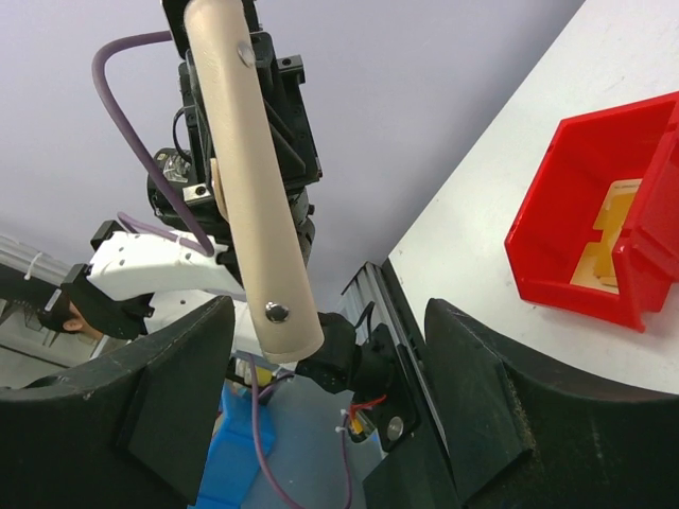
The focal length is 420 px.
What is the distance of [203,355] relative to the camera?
112 mm

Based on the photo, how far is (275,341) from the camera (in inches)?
5.90

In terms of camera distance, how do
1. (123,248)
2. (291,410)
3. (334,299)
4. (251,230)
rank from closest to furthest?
1. (251,230)
2. (123,248)
3. (291,410)
4. (334,299)

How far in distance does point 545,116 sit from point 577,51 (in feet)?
0.34

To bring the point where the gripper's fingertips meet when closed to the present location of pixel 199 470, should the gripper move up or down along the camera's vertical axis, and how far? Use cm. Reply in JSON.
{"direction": "down", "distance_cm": 4.0}

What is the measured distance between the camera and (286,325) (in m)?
0.15

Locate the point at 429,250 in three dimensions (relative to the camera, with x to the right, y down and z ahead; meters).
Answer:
(0.146, -0.004, 0.667)

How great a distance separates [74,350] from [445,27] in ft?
9.83

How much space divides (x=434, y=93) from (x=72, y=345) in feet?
9.61

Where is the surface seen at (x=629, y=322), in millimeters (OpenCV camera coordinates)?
(219, 52, 310)

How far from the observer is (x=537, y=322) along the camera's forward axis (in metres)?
0.42

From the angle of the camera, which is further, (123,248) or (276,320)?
(123,248)

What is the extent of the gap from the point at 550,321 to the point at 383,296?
341 millimetres

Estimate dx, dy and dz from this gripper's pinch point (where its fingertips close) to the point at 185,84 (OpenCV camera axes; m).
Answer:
(-0.090, -0.122, 0.105)

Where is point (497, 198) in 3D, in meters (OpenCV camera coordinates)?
(0.222, -0.075, 0.579)

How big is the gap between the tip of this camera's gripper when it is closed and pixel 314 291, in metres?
0.73

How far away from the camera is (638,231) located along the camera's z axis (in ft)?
0.97

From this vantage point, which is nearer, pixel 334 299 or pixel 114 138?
pixel 114 138

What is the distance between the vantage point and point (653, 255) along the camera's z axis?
0.990ft

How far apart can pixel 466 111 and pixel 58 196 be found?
0.71m

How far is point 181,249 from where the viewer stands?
41.3 cm

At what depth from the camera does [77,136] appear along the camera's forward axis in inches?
25.56

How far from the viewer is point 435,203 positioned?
0.72 m

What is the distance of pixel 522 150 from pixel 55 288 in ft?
2.76

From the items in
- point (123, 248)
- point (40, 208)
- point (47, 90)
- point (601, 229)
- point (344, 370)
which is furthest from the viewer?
point (40, 208)

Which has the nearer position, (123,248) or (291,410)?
(123,248)

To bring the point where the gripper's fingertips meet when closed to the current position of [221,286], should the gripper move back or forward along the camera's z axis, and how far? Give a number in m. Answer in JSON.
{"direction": "forward", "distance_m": 0.263}
